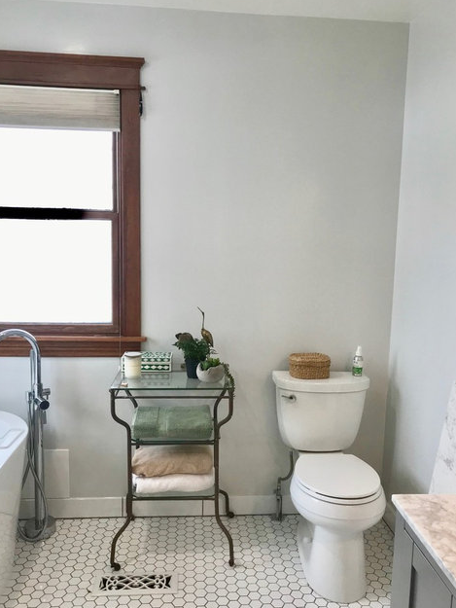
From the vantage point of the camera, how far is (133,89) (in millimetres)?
2333

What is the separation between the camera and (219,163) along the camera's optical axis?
2404 millimetres

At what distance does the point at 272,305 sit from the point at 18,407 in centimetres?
138

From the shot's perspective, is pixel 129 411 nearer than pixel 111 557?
No

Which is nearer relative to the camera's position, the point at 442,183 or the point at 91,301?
the point at 442,183

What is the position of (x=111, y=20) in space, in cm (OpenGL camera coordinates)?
(-54, 131, -230)

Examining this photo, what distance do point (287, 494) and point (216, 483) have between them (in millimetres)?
605

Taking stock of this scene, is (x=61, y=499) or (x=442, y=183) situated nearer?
(x=442, y=183)

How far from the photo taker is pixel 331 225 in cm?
247

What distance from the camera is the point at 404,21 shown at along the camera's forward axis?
237 cm

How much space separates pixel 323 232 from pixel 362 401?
0.86 meters

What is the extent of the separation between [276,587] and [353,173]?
1.93 meters

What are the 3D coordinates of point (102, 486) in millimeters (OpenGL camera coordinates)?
(-654, -953, -2555)

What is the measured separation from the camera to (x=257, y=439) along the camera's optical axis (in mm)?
2576

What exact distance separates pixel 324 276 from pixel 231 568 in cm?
144

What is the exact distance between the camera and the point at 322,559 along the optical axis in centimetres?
202

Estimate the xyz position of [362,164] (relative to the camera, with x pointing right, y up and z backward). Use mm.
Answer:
(667, 691, -2448)

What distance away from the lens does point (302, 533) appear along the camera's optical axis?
7.51 feet

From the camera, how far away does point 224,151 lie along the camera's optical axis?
2.40 metres

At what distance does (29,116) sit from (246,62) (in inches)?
41.5

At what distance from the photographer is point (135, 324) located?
246cm
